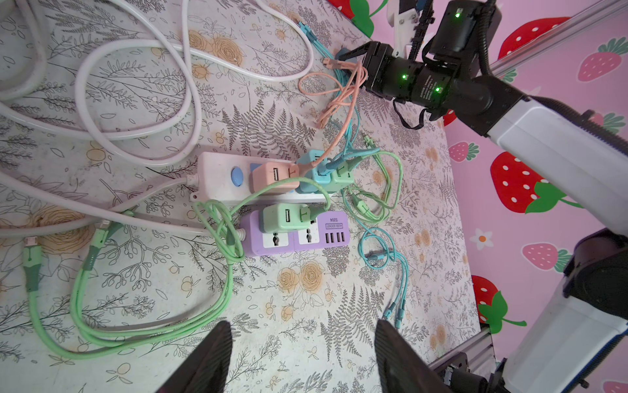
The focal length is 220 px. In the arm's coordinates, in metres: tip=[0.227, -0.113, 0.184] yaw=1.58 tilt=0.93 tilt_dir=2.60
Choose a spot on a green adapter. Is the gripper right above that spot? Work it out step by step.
Green adapter: pixel (282, 218)
Spot straight below the gripper: (206, 300)
Error right in the image ≈ 0.046 m
Error up in the image ≈ 0.075 m
Image right, in the arm's axes = (cos(yaw), sin(yaw)) = (cos(1.58), sin(1.58)) = (-0.009, 1.000)
Image up, in the arm's axes = (-sin(yaw), cos(yaw)) = (-1.000, -0.009)
Move = error right · image right + error up · image up = 0.046 · (-0.009, 1.000) + 0.075 · (-1.000, -0.009) = (-0.075, 0.045) m
Goal = tip + move = (0.227, -0.113) + (-0.075, 0.045) = (0.152, -0.068) m
Distance to move = √((-0.075)² + 0.045²) = 0.087 m
Lined up (within 0.02 m)? 0.087 ≥ 0.02, so no
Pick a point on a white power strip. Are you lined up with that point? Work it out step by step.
White power strip: pixel (221, 177)
Spot straight below the gripper: (206, 300)
Error right in the image ≈ -0.007 m, after correcting for the viewing angle (in raw pixels, the point is right of the landing spot)
Error up in the image ≈ 0.118 m
Image right, in the arm's axes = (cos(yaw), sin(yaw)) = (cos(1.58), sin(1.58)) = (-0.009, 1.000)
Image up, in the arm's axes = (-sin(yaw), cos(yaw)) = (-1.000, -0.009)
Move = error right · image right + error up · image up = -0.007 · (-0.009, 1.000) + 0.118 · (-1.000, -0.009) = (-0.118, -0.008) m
Goal = tip + move = (0.227, -0.113) + (-0.118, -0.008) = (0.109, -0.121) m
Distance to move = √((-0.118)² + (-0.008)²) = 0.118 m
Lined up (within 0.02 m)? 0.118 ≥ 0.02, so no
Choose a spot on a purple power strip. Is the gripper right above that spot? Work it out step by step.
Purple power strip: pixel (306, 238)
Spot straight below the gripper: (206, 300)
Error right in the image ≈ 0.108 m
Error up in the image ≈ 0.067 m
Image right, in the arm's axes = (cos(yaw), sin(yaw)) = (cos(1.58), sin(1.58)) = (-0.009, 1.000)
Image up, in the arm's axes = (-sin(yaw), cos(yaw)) = (-1.000, -0.009)
Move = error right · image right + error up · image up = 0.108 · (-0.009, 1.000) + 0.067 · (-1.000, -0.009) = (-0.068, 0.107) m
Goal = tip + move = (0.227, -0.113) + (-0.068, 0.107) = (0.159, -0.006) m
Distance to move = √((-0.068)² + 0.107²) = 0.127 m
Lined up (within 0.02 m)? 0.127 ≥ 0.02, so no
